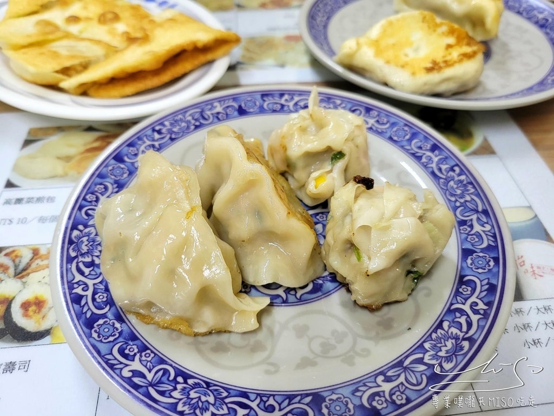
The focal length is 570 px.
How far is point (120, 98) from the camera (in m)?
0.363
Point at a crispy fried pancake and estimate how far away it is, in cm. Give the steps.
Pixel: (154, 58)
Edge pixels: (63, 88), (233, 33)
Apparent span = √((233 - 63)² + (88 - 33)²) = 179 px
Actual span ≈ 11.8 cm
Distance = focal length × actual span / apparent span = 570 × 11.8 / 179 = 37.6 cm
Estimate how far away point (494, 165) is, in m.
0.350
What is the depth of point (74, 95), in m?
0.360
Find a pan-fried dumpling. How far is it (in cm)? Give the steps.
Pixel: (171, 255)
Edge pixels: (129, 188), (220, 330)
Apparent span = √((220 - 129)² + (330 - 188)²) = 169 px
Actual span ≈ 7.7 cm
Distance = focal length × actual span / apparent span = 570 × 7.7 / 169 = 26.0 cm
